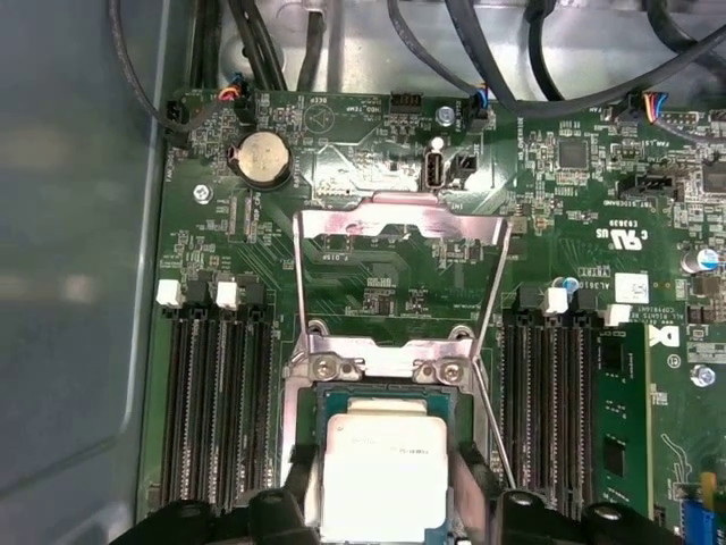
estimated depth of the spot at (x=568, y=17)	20.0 centimetres.
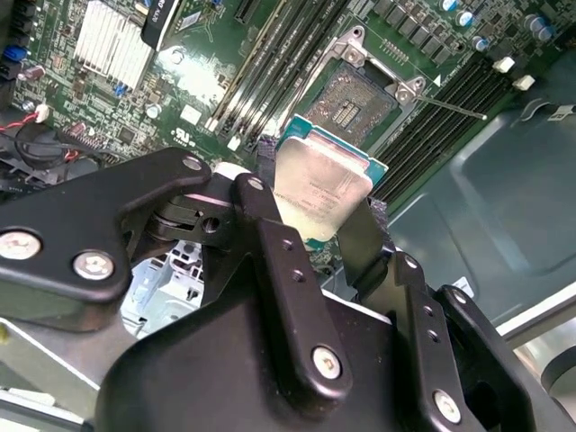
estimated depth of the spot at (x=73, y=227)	6.5 centimetres.
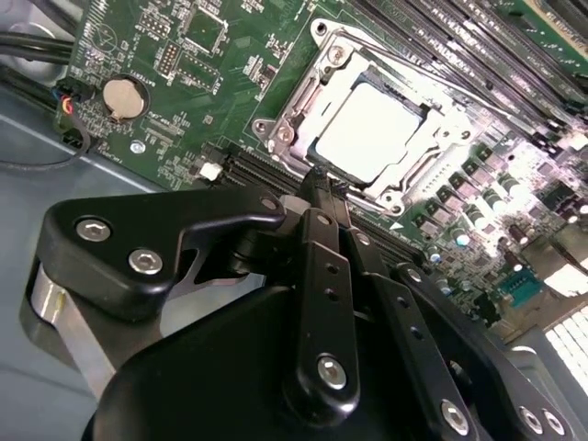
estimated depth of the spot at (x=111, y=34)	17.1 centimetres.
